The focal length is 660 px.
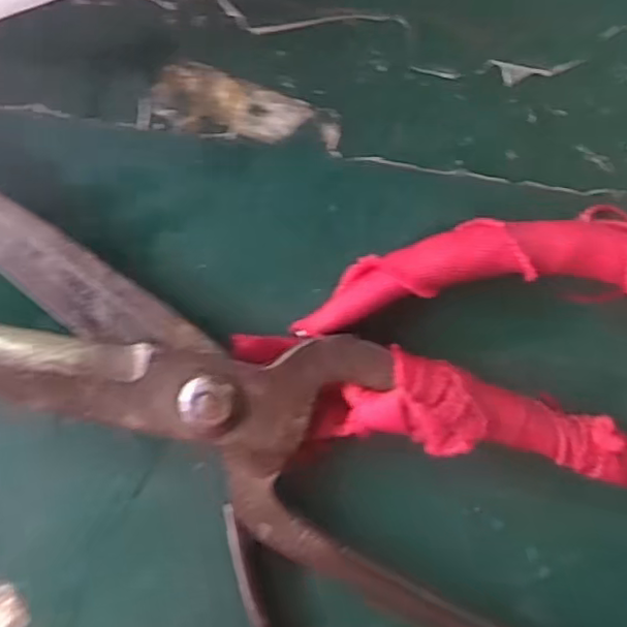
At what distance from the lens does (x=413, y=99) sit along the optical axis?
0.135 meters

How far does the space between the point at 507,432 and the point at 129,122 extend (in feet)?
0.325

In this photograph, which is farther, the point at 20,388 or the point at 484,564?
the point at 484,564

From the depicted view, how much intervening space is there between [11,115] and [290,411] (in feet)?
0.282

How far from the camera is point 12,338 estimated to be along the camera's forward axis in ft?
0.431

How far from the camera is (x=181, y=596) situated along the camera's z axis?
156 millimetres

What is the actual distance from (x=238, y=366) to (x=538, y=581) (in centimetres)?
8.2

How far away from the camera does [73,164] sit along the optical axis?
0.134 metres

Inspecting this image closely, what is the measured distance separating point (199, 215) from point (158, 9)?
4.5cm

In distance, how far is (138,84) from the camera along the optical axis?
0.131 meters

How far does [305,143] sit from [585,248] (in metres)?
0.058

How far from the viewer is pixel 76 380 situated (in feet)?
0.435

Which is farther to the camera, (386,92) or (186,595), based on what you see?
(186,595)

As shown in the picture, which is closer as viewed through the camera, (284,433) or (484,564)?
(284,433)

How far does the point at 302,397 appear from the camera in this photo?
0.138 m

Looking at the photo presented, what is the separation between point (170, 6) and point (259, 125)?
32mm

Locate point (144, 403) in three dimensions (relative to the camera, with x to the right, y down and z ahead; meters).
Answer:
(-0.035, 0.017, 0.134)

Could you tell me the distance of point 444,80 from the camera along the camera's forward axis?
0.441 ft

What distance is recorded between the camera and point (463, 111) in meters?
0.136

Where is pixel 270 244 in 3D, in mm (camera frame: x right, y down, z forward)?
(-10, -16, 142)

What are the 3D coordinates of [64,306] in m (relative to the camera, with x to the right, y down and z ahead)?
(-0.052, -0.002, 0.134)
